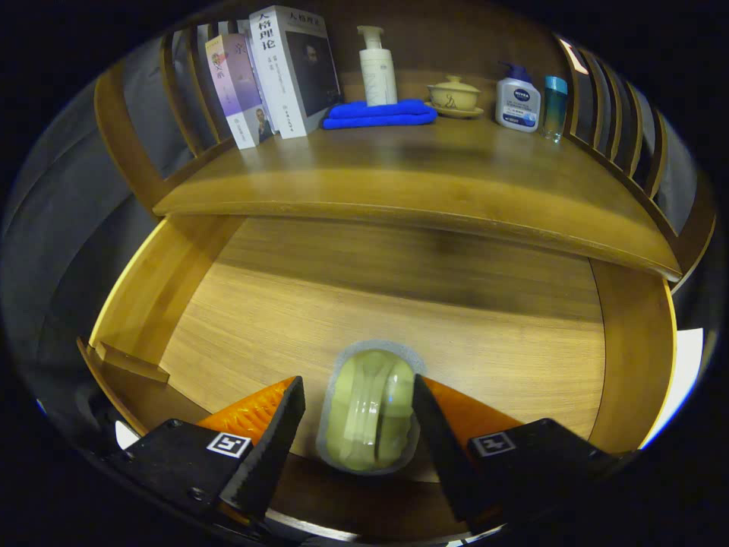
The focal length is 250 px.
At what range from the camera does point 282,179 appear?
175mm

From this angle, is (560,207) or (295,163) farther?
(295,163)

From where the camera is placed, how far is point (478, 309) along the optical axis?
199 mm

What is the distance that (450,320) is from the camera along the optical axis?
198 mm

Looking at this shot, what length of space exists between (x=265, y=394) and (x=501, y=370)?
0.565 feet

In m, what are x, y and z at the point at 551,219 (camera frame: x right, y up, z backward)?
(0.112, 0.038, -0.115)

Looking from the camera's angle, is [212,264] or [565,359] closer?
[565,359]

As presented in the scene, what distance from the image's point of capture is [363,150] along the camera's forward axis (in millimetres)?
195

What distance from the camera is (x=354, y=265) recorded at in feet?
0.81

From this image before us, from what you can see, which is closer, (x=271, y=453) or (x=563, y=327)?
(x=271, y=453)

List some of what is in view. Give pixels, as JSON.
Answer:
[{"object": "pale green tape roll", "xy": [370, 414]}]

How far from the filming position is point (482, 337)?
18.3 centimetres

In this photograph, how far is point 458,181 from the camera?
147 millimetres

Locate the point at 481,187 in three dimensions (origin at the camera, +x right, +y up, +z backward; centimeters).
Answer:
(7.6, 6.5, -14.1)

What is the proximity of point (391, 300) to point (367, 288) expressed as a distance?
0.03 m

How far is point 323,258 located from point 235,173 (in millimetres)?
140

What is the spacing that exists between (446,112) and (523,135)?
0.11 m

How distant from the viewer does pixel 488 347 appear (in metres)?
0.18
